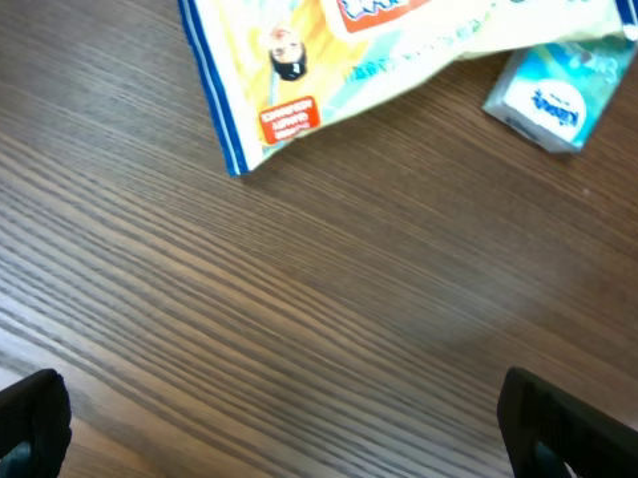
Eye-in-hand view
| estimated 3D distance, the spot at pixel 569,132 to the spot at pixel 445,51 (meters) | 0.084 |
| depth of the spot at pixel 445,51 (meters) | 0.211 |
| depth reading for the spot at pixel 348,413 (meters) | 0.268 |
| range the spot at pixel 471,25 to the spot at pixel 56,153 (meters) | 0.224 |
